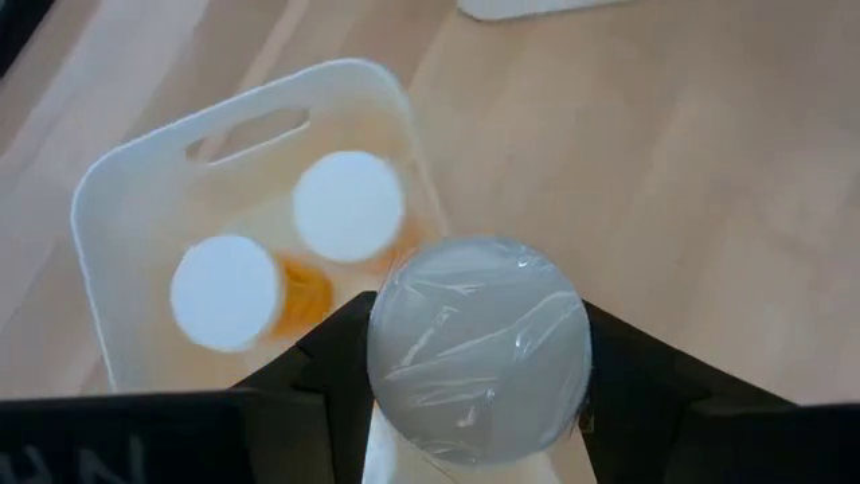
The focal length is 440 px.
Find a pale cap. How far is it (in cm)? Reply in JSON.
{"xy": [480, 344], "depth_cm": 8.4}
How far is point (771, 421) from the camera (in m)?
0.047
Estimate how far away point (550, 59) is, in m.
0.248
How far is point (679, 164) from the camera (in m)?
0.234
